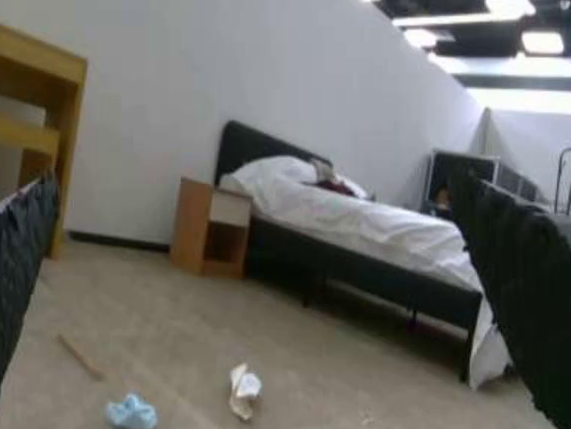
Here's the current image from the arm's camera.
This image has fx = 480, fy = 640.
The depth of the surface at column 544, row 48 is 26 ft.
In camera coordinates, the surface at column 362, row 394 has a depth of 6 ft.
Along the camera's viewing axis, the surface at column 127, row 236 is 10 ft out.
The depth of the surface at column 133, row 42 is 10 ft.
